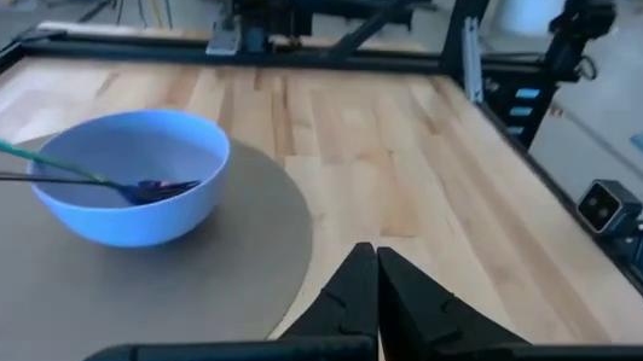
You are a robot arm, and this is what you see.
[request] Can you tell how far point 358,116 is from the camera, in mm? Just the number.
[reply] 578
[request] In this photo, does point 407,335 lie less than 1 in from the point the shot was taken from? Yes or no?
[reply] No.
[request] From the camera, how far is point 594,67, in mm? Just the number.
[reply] 778
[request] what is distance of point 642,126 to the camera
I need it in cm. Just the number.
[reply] 247.3
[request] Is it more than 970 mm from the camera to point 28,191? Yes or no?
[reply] No.
